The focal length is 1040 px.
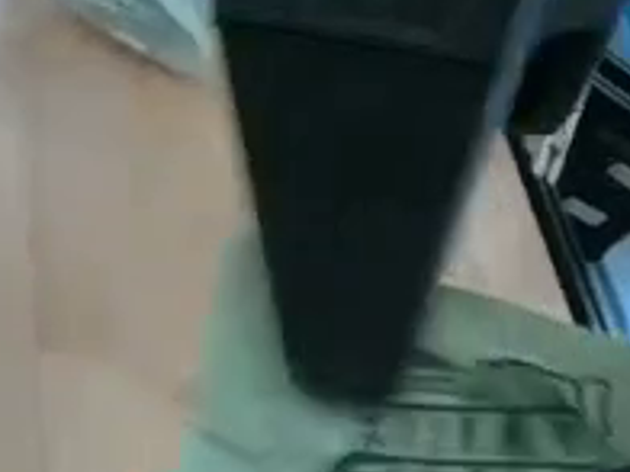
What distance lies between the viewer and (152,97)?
402 millimetres

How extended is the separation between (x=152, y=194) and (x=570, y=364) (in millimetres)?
275

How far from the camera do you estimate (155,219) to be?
36.1 centimetres

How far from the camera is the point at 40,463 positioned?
0.275 m

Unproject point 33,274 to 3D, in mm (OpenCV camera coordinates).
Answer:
(-76, 12, 314)

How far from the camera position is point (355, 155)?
0.106m

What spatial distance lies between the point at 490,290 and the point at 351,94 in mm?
379

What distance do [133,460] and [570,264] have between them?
0.312 m

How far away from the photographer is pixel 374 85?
10.6 centimetres

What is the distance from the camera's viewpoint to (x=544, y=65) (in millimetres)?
195

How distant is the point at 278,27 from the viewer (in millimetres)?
107

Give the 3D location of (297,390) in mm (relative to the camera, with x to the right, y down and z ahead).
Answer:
(-1, 16, 110)

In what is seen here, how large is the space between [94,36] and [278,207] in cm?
31.1

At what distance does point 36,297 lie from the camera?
0.310 metres

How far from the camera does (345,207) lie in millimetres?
106

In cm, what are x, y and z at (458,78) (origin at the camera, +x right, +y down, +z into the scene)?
(1.5, -1.6, 10.5)
